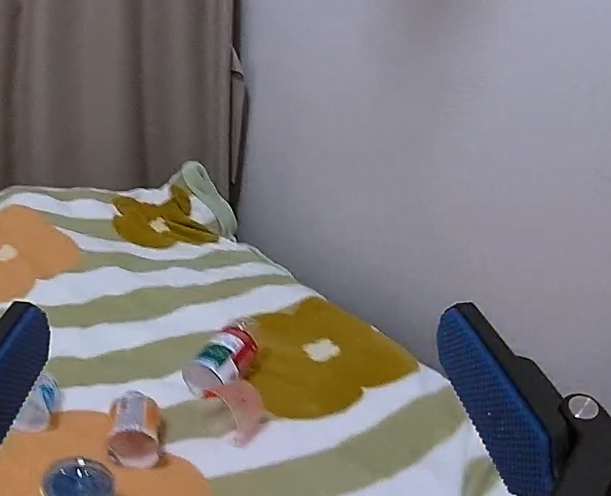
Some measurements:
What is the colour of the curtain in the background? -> Greyish brown
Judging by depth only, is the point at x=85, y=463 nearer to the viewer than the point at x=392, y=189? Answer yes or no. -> yes
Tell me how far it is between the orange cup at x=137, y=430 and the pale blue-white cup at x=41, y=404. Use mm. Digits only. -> 135
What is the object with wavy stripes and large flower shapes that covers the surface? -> A blanket
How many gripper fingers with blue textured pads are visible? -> Two gripper fingers with blue textured pads are visible.
